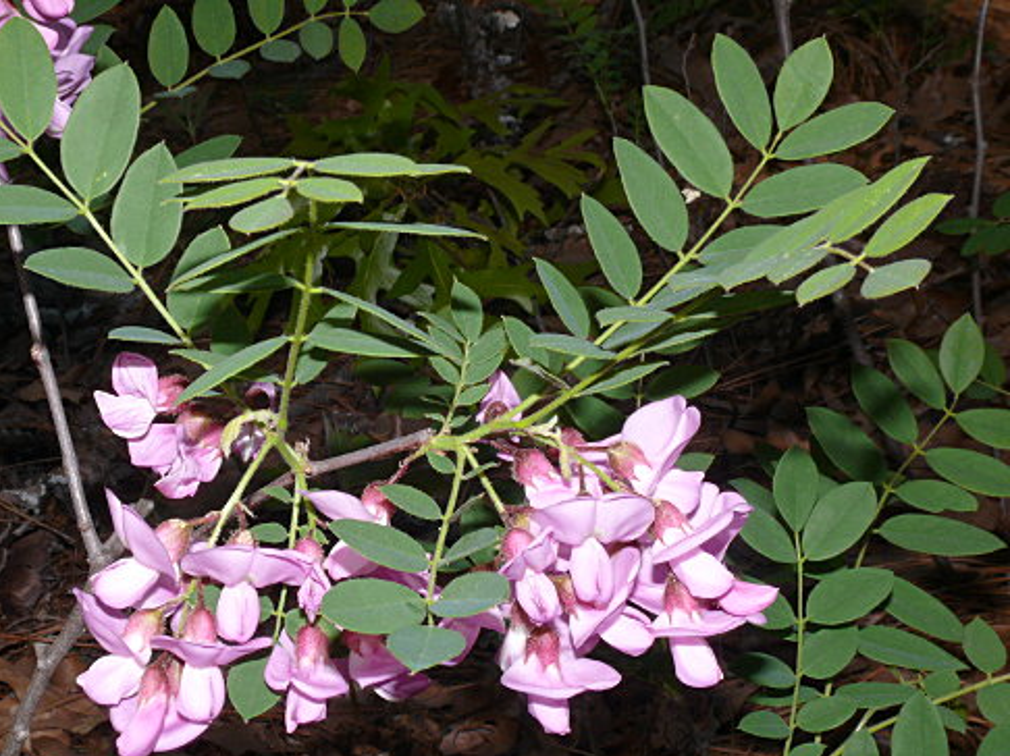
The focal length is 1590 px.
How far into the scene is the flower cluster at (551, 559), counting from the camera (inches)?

14.4

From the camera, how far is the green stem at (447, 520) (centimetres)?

38.4

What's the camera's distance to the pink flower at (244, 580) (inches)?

14.8

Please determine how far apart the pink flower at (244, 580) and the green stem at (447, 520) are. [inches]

2.0

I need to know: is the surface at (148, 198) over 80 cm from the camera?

No

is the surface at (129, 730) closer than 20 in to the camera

Yes

